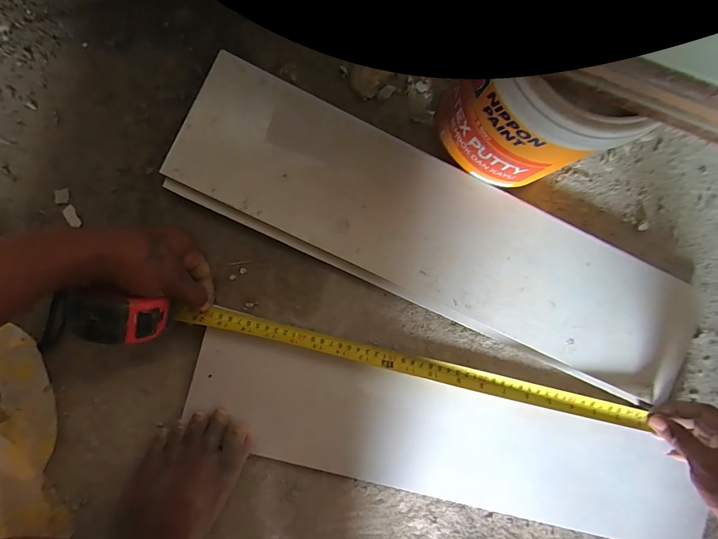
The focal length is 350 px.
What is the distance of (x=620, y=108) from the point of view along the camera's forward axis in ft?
0.782

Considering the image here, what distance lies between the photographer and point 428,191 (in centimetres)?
36.8

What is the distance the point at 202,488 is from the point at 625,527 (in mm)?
489

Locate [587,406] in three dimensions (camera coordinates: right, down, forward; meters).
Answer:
(0.245, 0.148, 0.377)

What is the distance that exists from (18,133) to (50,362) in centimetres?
24.9

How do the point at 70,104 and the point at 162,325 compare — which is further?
the point at 70,104

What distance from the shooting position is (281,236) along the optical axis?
36.4 cm

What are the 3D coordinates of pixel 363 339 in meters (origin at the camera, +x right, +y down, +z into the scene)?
(0.004, 0.079, 0.386)

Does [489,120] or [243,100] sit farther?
[243,100]

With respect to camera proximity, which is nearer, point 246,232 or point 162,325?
point 162,325

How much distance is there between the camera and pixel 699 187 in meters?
0.436

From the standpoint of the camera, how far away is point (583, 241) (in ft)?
1.287

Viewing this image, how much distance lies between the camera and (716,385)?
428mm

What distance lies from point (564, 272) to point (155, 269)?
412 mm

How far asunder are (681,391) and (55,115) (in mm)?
792

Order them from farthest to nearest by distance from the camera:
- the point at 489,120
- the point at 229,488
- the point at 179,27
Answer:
the point at 179,27
the point at 229,488
the point at 489,120

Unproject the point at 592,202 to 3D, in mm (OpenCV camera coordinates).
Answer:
(276, -80, 420)

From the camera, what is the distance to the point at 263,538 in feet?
1.207

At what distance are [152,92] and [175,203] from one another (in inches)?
4.87

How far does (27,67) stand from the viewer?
370mm

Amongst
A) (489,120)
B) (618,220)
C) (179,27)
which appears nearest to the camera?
(489,120)

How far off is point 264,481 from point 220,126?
380mm

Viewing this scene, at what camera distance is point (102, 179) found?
37.0cm
